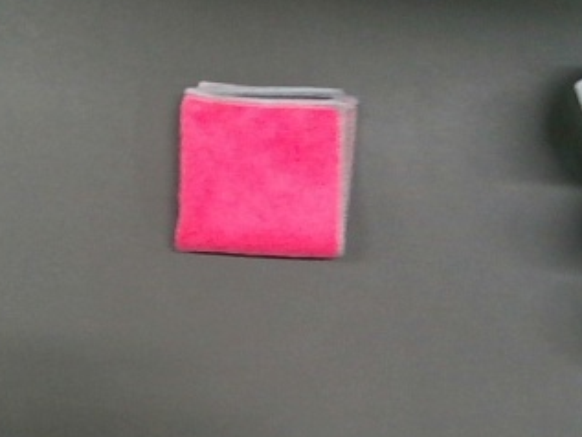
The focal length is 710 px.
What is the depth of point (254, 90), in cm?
51.1
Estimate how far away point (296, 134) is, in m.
0.50
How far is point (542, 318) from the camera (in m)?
0.53
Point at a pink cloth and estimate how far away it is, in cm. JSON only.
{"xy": [263, 151], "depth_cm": 50.3}
